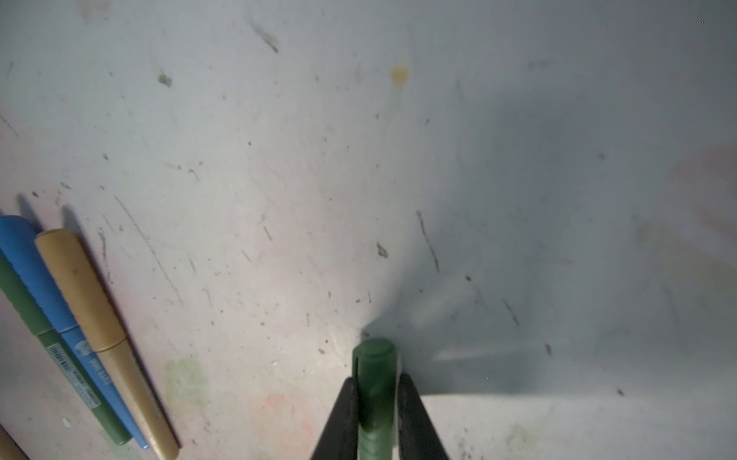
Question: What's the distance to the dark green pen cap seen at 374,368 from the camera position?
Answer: 84 millimeters.

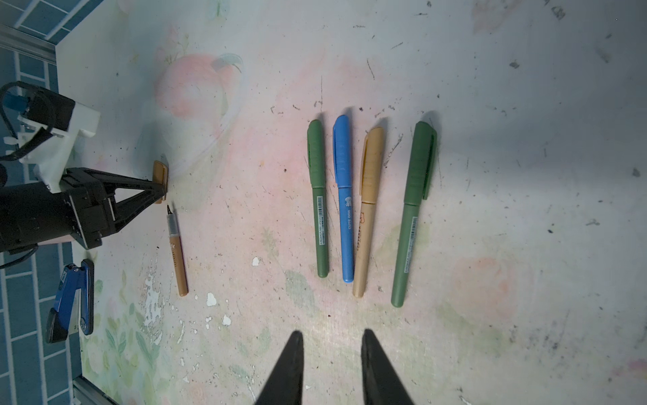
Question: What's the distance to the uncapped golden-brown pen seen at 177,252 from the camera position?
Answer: 323 millimeters.

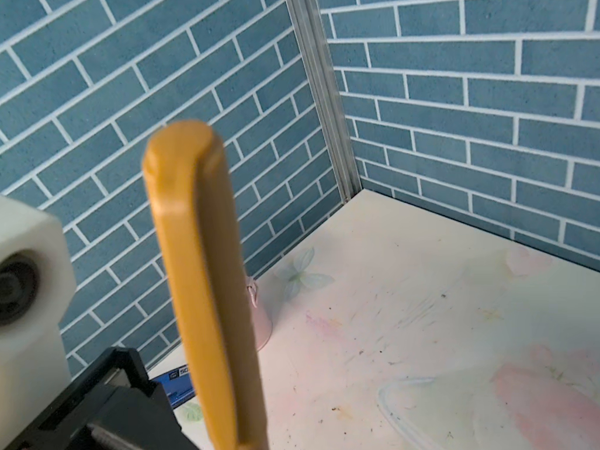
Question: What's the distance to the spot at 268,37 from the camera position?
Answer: 648 millimeters.

